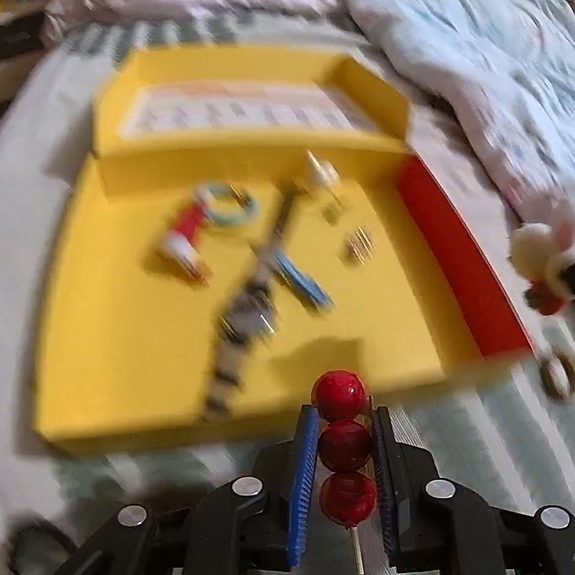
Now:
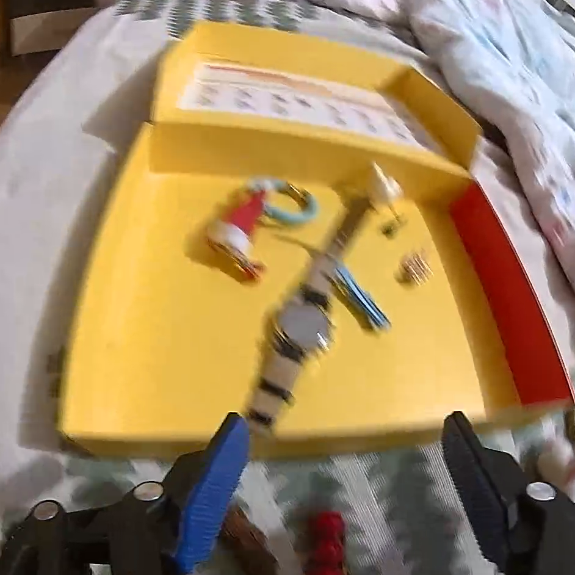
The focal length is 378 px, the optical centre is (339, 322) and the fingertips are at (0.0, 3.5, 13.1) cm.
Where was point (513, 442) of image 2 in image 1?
[478, 398]
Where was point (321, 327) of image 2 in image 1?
[267, 316]
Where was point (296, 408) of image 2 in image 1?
[246, 391]
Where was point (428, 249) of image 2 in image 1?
[372, 226]
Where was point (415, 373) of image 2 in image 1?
[366, 345]
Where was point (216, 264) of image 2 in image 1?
[169, 273]
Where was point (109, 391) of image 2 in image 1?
[83, 399]
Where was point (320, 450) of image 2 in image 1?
[274, 426]
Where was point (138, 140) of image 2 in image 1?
[85, 176]
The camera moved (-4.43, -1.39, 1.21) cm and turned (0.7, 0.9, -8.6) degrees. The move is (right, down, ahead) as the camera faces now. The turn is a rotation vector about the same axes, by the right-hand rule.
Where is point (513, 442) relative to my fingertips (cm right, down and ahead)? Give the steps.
Same point in image 1: (478, 398)
Lens distortion: too large to triangulate
Estimated depth ≈ 27.3 cm
Right of the camera ≈ 14.1 cm
Down from the camera ≈ 9.8 cm
From the fingertips = (right, down, depth) − fingertips = (14.1, 9.8, 27.3) − (0.0, 3.5, 13.1) = (14.1, 6.3, 14.2) cm
Would the fingertips close on that exact spot? no
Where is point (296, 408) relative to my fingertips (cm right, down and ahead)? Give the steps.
Same point in image 1: (246, 391)
Lens distortion: small
With the camera's turn undone = (246, 391) rotated by (-0.7, -0.9, 8.6) degrees = (230, 381)
Disparity in x = 230 − 296 = -66 px
Pixels from centre = 230 − 339 = -109 px
Depth = (focal length × move right − pixels from centre × move ahead) ÷ disparity = (378 × (-4.43) − (-109) × 1.21) ÷ (-66) = (-1674.54 − (-131.89)) ÷ (-66) = -1542.65 ÷ (-66) = 23.4 cm
Right of the camera = (x − centre x) × depth ÷ focal length = (296 − 339) × 23.4 ÷ 378 = -2.7 cm
Down from the camera = (y − centre y) × depth ÷ focal length = (408 − 322) × 23.4 ÷ 378 = 5.3 cm
From the fingertips = (right, down, depth) − fingertips = (-2.7, 5.3, 23.4) − (0.0, 3.5, 13.1) = (-2.7, 1.8, 10.3) cm
Would the fingertips close on that exact spot? no
